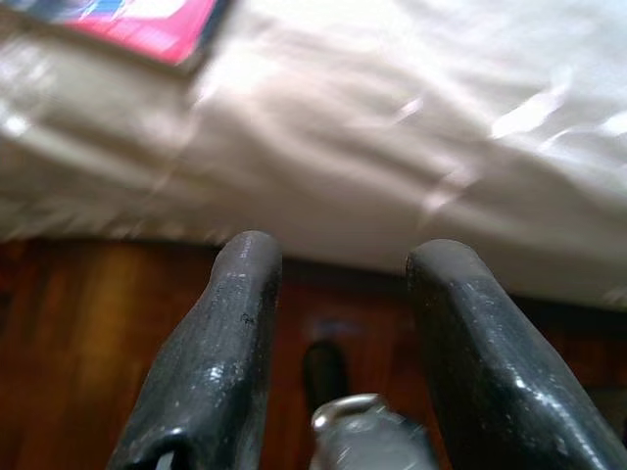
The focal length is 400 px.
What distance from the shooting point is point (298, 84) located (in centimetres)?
26.4

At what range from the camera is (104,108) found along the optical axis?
0.847 feet

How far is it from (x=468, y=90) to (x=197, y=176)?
0.19 m

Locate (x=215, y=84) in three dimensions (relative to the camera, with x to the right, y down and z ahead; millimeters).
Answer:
(-68, -100, 263)

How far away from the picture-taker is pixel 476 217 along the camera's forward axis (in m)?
0.27

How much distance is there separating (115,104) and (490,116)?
0.25 metres

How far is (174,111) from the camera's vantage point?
0.26 meters

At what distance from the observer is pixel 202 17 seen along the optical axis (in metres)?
0.26

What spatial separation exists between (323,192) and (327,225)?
0.080 ft

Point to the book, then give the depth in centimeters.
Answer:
[137,24], 25.7 centimeters

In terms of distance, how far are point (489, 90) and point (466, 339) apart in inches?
9.66

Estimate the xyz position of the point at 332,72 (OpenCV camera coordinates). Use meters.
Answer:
(0.010, -0.109, 0.265)

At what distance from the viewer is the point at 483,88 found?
10.37 inches

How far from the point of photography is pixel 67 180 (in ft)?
0.89

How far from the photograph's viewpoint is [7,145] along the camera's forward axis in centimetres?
26.5
